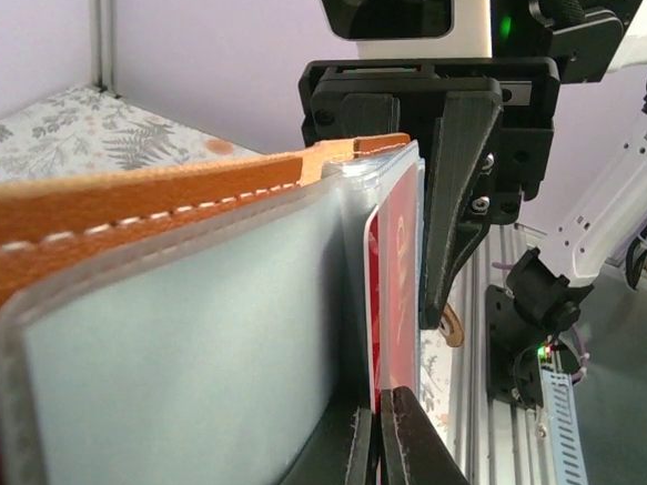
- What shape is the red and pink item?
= Thin and flat
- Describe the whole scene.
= A close-up shows a brown, white-stitched item with a clear plastic sleeve and something red and pink at its edge. Dark gripper fingers reach in from the bottom, and another black gripper on a white arm is beside it. Behind them are a floral-patterned surface, metal rails and pale walls.
- How far from the camera would you say the red card at <400, 286> is (inches)?
= 4.4
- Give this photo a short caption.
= Robot grippers at a stitched case
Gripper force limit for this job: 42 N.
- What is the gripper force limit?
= The gripper force limit is 42 N.
- Tell me the distance between the surface at <87, 313> and the red card at <400, 286>. Measure in inches.
= 3.1
